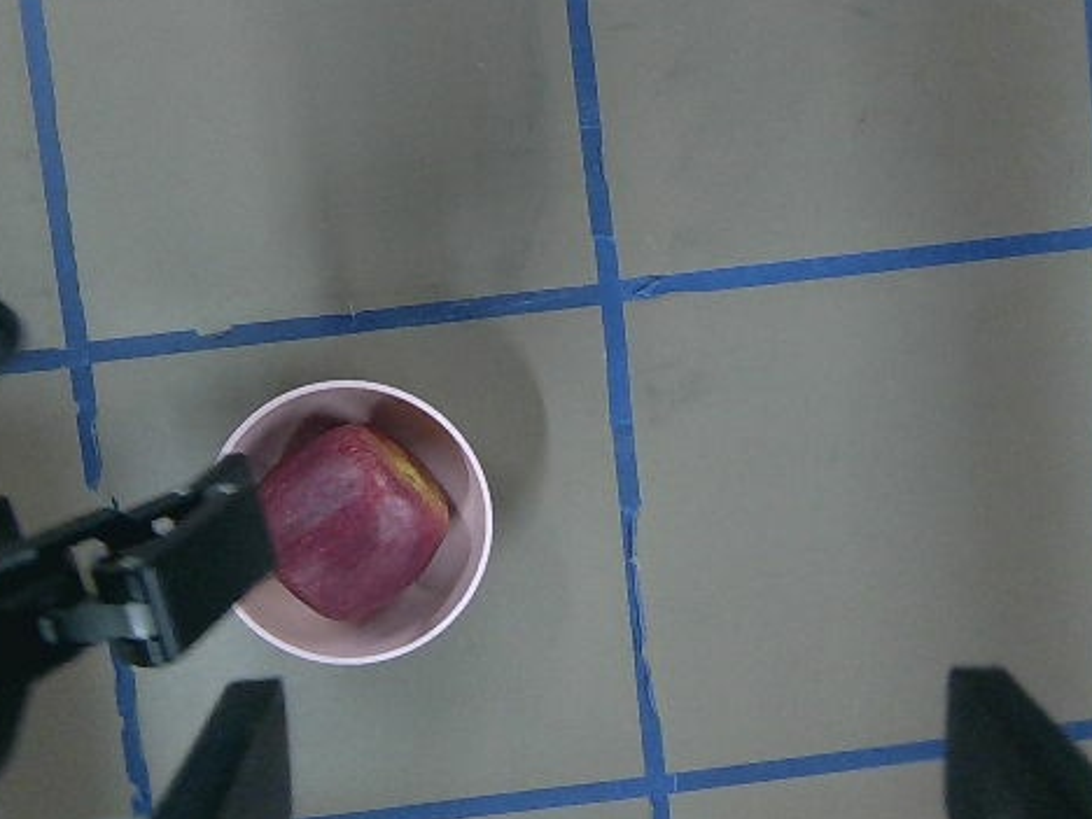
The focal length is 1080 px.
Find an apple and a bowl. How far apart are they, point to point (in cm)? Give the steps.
Apple: pixel (355, 509), depth ≈ 46.1 cm
Bowl: pixel (304, 411), depth ≈ 48.5 cm
Gap in the image plane ≈ 4.8 cm
Depth gap = 48.5 - 46.1 = 2.4 cm
Total distance = √(gap in the image plane² + depth gap²) = √(4.8² + 2.4²) = 5.4 cm
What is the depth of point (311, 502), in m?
0.462
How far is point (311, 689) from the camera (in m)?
0.511
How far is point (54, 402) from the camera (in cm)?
49.6
